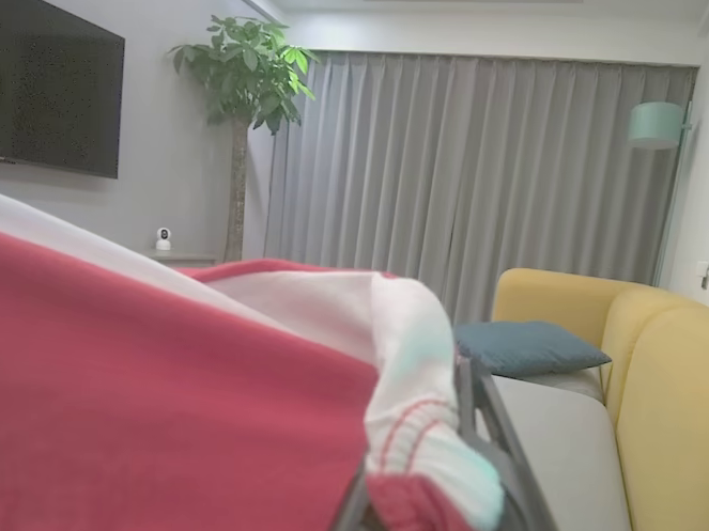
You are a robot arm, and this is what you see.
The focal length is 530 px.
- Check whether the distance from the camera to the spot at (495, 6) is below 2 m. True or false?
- false
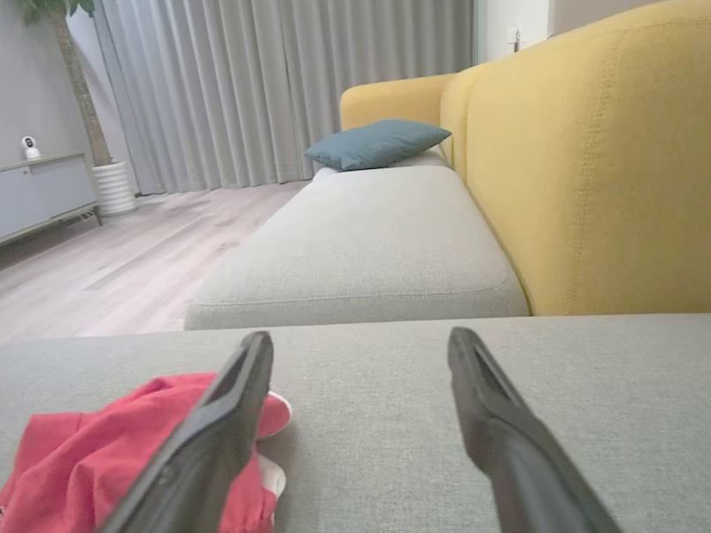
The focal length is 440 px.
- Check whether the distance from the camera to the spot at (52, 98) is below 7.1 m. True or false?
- true
